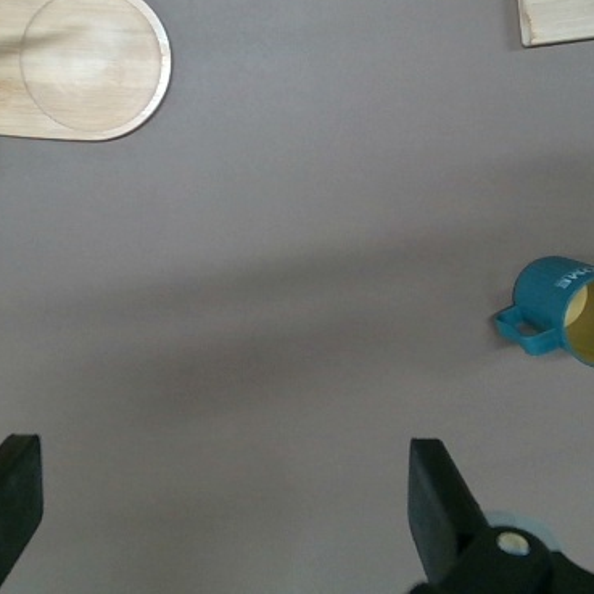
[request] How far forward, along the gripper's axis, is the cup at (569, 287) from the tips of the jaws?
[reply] about 348 mm
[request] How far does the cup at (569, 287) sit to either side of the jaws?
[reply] right by 259 mm
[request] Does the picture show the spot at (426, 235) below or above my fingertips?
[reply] above
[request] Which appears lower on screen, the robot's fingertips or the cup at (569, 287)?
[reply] the robot's fingertips
